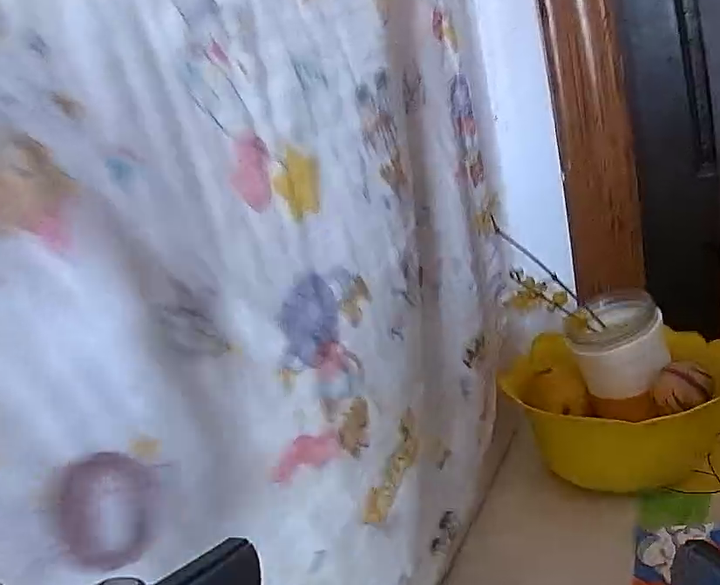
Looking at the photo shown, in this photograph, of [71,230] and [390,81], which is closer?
[71,230]

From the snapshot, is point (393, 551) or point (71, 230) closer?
point (71, 230)

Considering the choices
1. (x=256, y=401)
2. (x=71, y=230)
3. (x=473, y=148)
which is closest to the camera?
(x=71, y=230)

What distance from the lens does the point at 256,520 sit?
0.709 ft

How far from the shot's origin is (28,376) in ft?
0.496

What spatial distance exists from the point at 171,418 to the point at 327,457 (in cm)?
8.8

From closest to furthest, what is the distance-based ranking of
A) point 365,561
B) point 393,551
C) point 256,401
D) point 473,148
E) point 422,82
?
1. point 256,401
2. point 365,561
3. point 393,551
4. point 422,82
5. point 473,148

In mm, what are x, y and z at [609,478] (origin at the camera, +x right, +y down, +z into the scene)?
(203, 150, 485)

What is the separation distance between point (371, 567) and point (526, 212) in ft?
1.525

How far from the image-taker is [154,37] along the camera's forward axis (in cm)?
19.9

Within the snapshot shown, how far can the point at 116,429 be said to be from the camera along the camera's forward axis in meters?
0.171

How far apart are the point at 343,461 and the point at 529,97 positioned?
48.0 cm

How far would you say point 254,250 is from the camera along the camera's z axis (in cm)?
23.2

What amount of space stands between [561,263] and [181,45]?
0.524m

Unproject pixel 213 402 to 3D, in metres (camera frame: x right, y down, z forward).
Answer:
(-0.048, 0.035, 0.206)

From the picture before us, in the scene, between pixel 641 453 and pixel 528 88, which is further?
pixel 528 88

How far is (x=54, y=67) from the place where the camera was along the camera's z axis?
0.166m

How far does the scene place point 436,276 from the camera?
43.8 centimetres

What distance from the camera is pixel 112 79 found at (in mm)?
184

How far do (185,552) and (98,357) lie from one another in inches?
2.62

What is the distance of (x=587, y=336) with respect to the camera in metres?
0.492

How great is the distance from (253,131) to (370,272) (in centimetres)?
9.2

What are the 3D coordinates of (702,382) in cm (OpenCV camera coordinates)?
(25.6, 6.3, 43.4)
